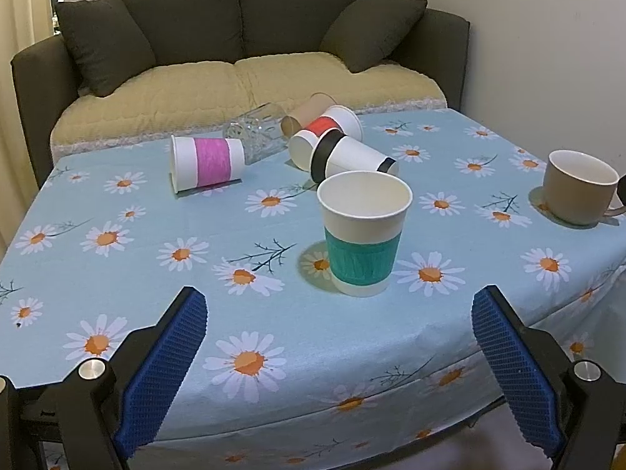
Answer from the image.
**Would a robot that picked up the black-banded cup at (350, 157) and carried it to the teal-banded paper cup at (363, 232) need to move it farther from the camera or closer to the camera?
A: closer
B: farther**
A: closer

**Is the teal-banded paper cup at (363, 232) thinner than 0.03 m across?
A: No
B: Yes**
A: No

**In the image, should the teal-banded paper cup at (363, 232) move up or down to reach the black-banded cup at (350, 157)?
A: down
B: up**
B: up

